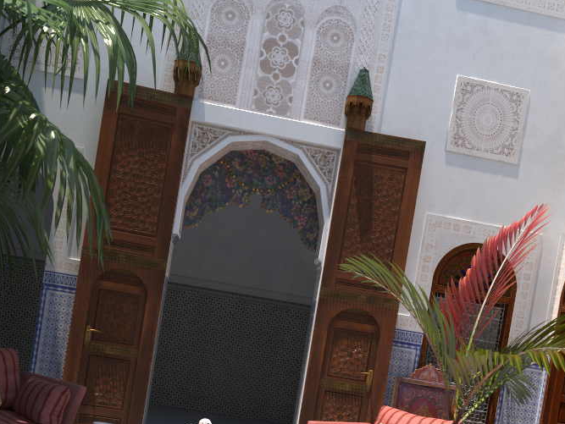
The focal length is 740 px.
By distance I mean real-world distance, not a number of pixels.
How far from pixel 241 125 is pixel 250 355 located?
3.26 metres

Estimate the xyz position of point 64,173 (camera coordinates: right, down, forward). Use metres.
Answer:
(-1.27, -0.21, 4.52)

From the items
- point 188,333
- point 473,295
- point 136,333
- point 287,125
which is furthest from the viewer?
point 188,333

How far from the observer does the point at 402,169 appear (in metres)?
5.41

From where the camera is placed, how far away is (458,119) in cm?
561

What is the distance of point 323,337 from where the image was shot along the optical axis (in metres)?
5.20

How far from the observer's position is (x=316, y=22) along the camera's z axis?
5.63 metres

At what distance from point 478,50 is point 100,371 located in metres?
3.55

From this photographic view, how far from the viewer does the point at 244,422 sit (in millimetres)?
7352

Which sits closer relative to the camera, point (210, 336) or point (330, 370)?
point (330, 370)

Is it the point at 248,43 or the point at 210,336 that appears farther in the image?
the point at 210,336

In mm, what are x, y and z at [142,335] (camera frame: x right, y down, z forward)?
(-967, 844, 5095)

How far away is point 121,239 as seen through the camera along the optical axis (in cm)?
517

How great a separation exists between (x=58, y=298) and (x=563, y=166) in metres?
3.78

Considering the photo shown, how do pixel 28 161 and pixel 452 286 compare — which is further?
pixel 28 161

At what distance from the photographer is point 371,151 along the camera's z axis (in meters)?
5.42

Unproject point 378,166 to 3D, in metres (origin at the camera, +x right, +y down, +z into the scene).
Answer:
(0.68, -0.31, 5.41)

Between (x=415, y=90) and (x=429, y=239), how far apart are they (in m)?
1.07

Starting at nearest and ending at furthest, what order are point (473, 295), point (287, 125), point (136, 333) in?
point (473, 295) < point (136, 333) < point (287, 125)

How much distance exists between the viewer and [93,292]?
5097 mm

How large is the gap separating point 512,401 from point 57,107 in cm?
386

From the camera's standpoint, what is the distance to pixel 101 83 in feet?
17.8

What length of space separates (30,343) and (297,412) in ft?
12.3
